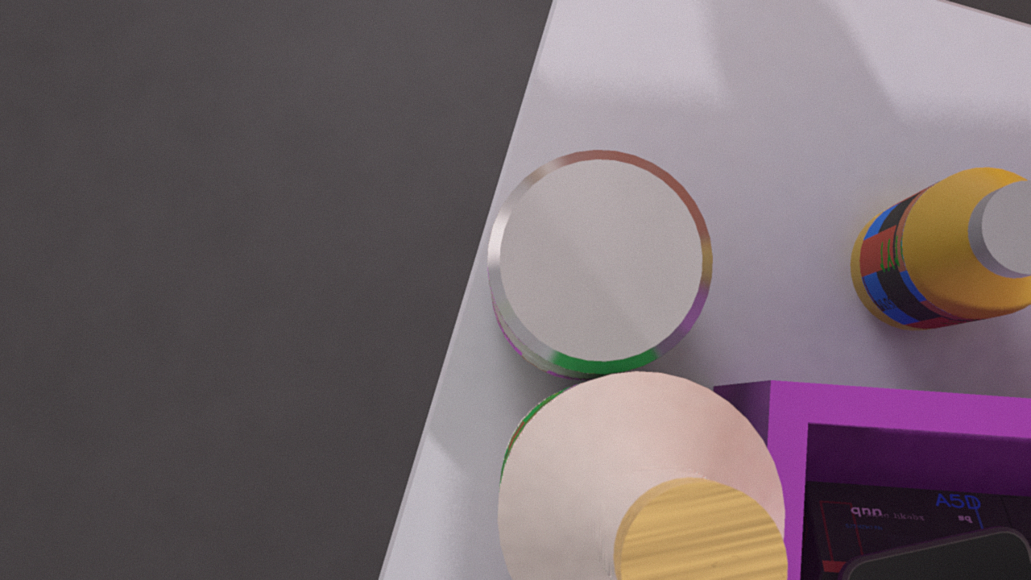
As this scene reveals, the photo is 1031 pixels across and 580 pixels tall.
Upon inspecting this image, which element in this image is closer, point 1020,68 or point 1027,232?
point 1027,232

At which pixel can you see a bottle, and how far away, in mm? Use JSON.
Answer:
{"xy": [632, 490], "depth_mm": 278}

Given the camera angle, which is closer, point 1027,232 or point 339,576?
point 1027,232

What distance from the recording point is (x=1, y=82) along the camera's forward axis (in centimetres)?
118.9

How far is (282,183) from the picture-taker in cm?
118.2

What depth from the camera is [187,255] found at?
1.176 metres

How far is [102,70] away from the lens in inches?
46.86

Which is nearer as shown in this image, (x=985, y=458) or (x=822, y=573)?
(x=822, y=573)

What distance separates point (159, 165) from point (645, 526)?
1.010 metres

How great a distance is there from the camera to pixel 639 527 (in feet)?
0.797

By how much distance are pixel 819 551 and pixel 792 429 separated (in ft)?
0.266

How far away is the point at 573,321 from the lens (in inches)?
17.22

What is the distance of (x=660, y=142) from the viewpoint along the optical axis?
21.82 inches

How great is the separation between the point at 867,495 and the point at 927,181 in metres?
0.135

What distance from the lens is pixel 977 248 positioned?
0.436m

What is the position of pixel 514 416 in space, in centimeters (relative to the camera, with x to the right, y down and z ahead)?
(0.0, 5.1, 54.4)

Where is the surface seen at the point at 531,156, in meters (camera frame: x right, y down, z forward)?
(0.006, -0.055, 0.553)

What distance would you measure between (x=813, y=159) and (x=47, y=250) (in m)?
0.817
